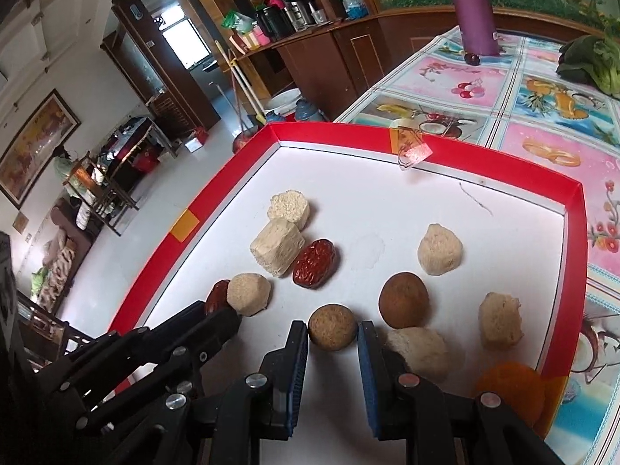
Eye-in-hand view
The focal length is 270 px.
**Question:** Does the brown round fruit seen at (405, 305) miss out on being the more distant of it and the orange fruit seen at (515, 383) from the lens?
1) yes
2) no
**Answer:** 2

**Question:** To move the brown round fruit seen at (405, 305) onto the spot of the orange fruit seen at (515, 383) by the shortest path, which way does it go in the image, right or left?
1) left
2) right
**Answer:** 2

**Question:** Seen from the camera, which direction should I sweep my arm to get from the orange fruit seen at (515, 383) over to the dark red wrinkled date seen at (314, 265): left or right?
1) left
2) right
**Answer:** 1

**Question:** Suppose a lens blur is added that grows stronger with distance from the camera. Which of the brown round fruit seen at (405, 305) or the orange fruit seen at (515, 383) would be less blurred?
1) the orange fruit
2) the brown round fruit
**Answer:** 1

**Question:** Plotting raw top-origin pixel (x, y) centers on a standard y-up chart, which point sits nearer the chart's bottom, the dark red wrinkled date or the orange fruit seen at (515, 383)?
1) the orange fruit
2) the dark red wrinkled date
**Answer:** 2

